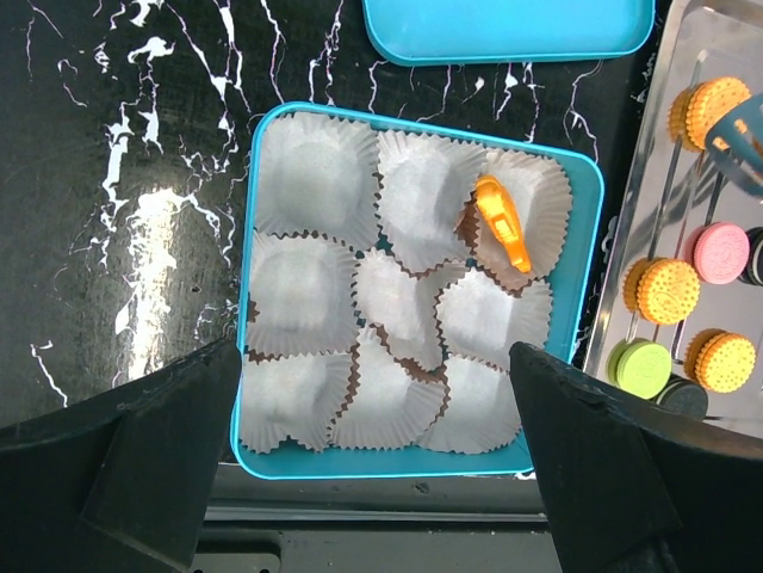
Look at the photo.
To set a cup down right next to the round orange cookie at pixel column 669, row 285, which side of the image should it go on, left or right?
=> right
If a gradient fades the image to black at its top edge, which of the paper cup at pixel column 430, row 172 or the round orange cookie would be dimmed more?
=> the paper cup
Which of the round orange cookie or the paper cup does not have the other one to its left, from the camera's view?
=> the paper cup
Starting a slow downward pan at the top of the picture, which would a viewer see before the other: the paper cup or the round orange cookie?
=> the paper cup
